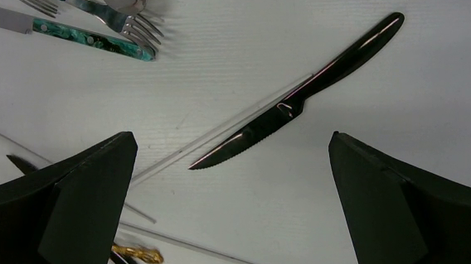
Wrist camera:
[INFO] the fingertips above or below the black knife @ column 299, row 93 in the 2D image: below
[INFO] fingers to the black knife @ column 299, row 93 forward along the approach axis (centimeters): 9
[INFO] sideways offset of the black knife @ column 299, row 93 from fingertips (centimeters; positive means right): 6
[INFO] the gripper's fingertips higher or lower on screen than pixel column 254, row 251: higher
